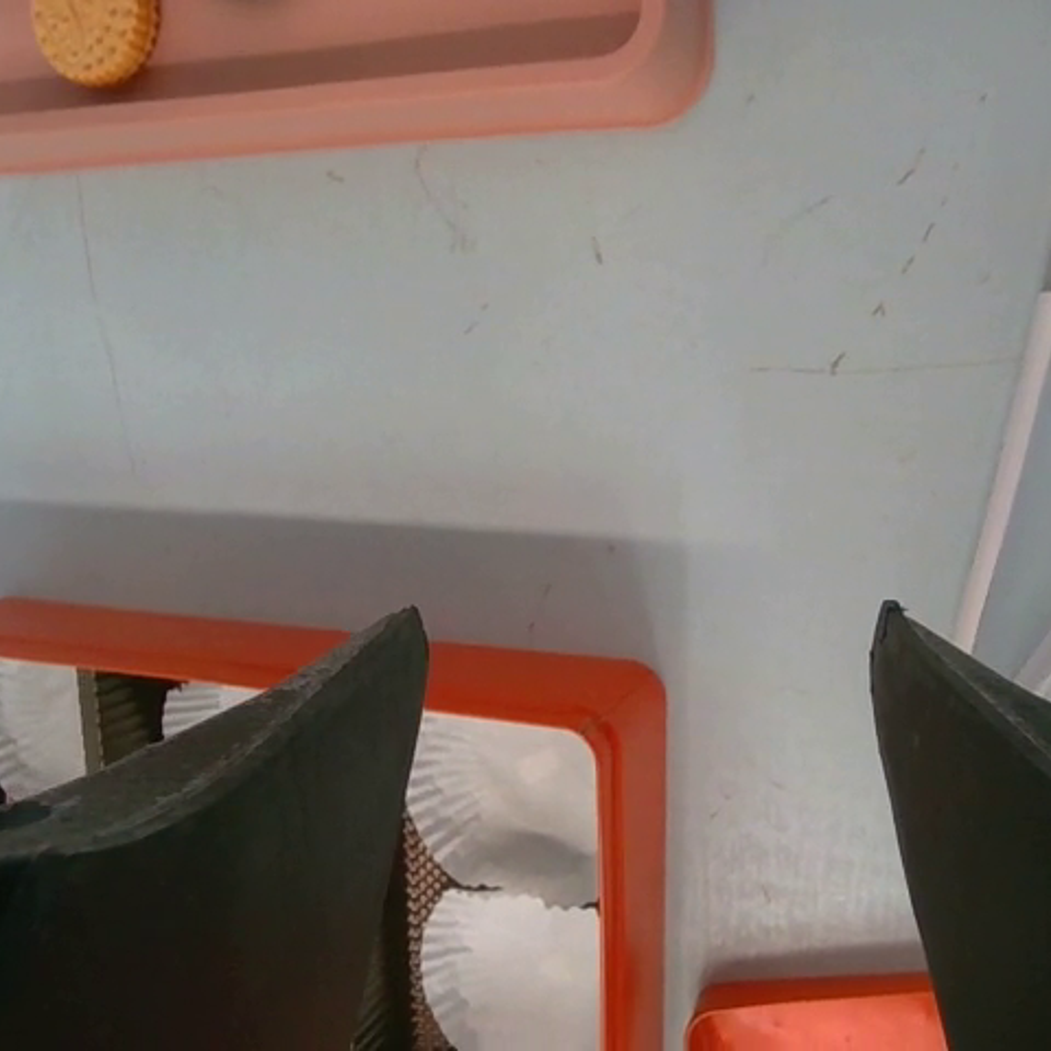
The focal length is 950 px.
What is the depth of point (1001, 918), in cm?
9.4
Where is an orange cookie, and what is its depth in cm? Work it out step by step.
Pixel: (117, 42)
Opposite edges: (38, 43), (154, 43)
Size in pixels = 154 − 38 = 116 px
Actual size ≈ 4.3 cm
Distance from the camera = focal length × actual size ÷ size in pixels = 950 × 4.3 ÷ 116 = 35.2 cm
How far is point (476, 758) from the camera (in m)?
0.35
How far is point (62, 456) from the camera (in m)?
0.40
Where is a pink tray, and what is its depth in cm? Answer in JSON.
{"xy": [276, 75], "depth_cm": 32.9}
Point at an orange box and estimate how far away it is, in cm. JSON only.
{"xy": [587, 695], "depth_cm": 29.8}
